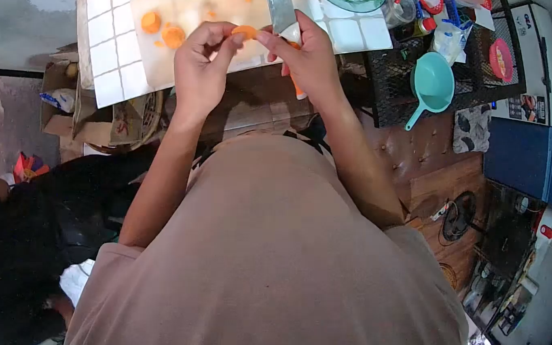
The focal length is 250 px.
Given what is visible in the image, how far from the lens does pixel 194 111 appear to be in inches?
11.61

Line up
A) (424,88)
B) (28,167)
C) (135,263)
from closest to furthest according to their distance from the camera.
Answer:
(135,263), (424,88), (28,167)

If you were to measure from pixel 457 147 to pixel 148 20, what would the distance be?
1.445 meters

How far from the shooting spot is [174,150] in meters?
0.308

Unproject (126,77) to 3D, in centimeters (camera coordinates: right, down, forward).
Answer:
(-33.2, -21.2, 45.6)

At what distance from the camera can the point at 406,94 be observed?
70.0 cm

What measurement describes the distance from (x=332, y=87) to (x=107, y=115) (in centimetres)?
75.6

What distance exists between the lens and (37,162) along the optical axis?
3.891 feet

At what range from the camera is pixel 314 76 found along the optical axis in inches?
11.36

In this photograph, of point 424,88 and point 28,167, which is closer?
point 424,88

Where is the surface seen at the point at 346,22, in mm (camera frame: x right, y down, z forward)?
(178, -328, 477)

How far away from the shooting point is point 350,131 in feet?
1.053

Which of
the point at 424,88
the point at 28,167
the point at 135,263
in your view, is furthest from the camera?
the point at 28,167

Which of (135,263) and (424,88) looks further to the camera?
(424,88)

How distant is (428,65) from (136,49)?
82.3cm

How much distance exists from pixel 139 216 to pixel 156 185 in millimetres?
58

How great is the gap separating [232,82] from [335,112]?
124.7cm

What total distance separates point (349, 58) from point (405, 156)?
0.574m

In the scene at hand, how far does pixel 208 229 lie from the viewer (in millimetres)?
245

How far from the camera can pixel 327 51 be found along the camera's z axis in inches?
11.12

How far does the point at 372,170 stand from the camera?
34.5cm

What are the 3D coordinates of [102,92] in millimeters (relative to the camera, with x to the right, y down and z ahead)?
(-404, -185, 455)
